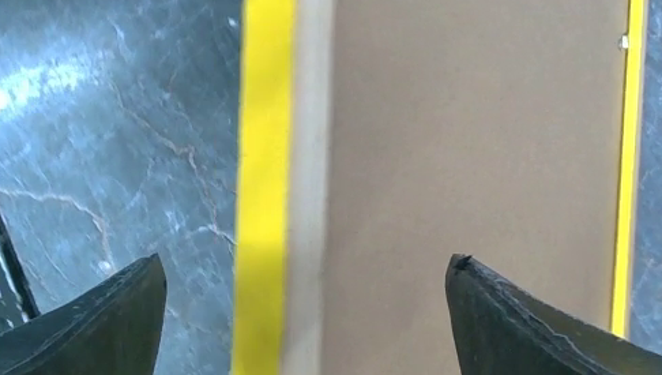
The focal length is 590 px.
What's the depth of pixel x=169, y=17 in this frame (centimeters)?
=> 34.3
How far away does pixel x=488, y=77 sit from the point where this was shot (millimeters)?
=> 227
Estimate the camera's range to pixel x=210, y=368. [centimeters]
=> 35.3
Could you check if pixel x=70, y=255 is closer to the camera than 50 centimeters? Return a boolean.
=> true
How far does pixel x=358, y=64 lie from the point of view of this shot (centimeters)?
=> 16.0
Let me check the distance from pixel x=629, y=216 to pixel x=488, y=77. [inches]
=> 9.5
